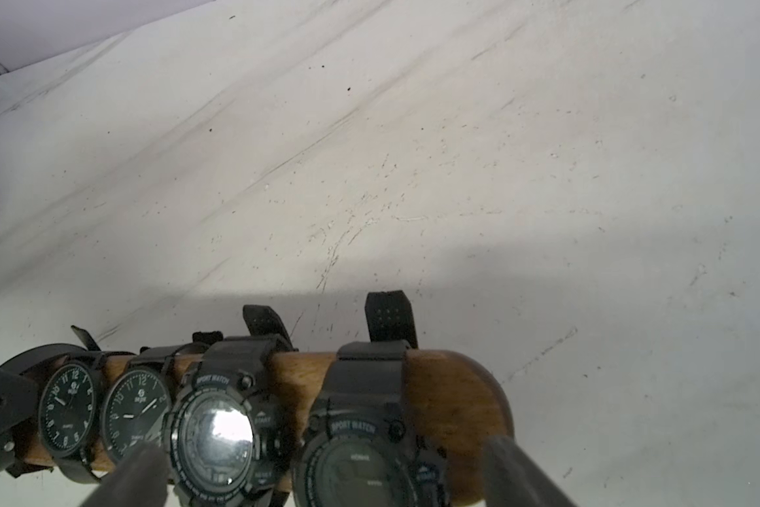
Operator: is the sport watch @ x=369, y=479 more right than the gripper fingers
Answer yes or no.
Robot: Yes.
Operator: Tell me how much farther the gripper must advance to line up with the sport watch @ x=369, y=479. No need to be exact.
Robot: Around 0.02 metres.
